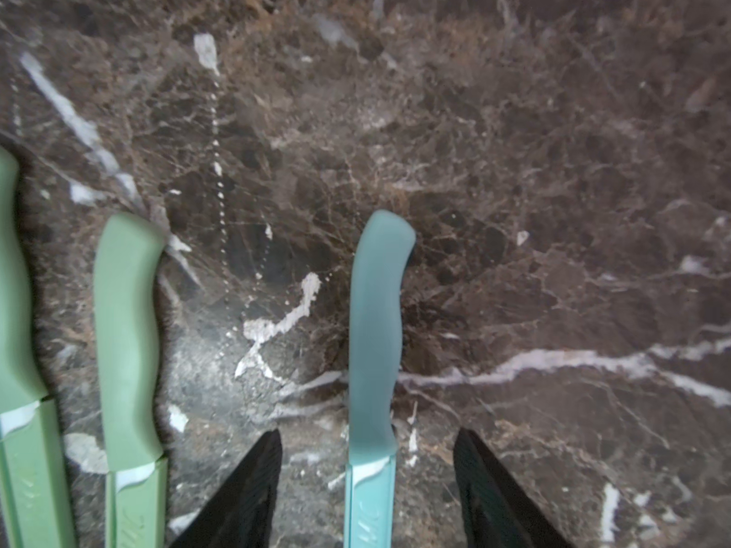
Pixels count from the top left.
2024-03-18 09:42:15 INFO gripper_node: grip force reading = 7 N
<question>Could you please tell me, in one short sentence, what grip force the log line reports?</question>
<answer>The log line reports a grip force of 7 N.</answer>
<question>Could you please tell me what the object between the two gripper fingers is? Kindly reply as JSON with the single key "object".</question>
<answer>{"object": "knife with a blade cover"}</answer>
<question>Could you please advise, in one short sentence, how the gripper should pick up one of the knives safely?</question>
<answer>Please grasp it firmly by the handle and keep the cover on the blade.</answer>
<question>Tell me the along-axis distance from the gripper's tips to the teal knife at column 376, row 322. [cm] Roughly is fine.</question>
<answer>About 3cm along the axis.</answer>
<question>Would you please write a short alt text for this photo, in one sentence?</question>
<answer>Three knives in green and teal lie on a dark marbled surface, with black gripper fingers at the bottom edge.</answer>
